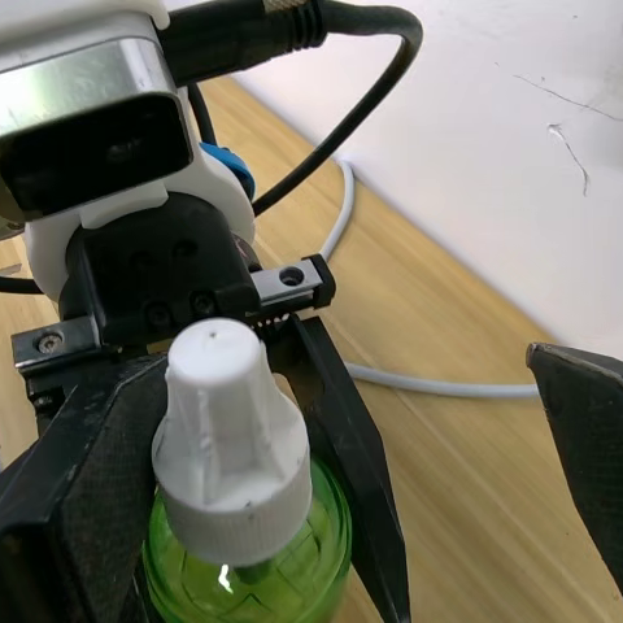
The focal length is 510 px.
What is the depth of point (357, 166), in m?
0.409
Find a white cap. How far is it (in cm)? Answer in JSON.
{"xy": [230, 451], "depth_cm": 7.4}
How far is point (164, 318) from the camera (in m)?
0.116
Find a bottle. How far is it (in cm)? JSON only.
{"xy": [248, 545], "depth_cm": 7.9}
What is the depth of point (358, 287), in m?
0.336
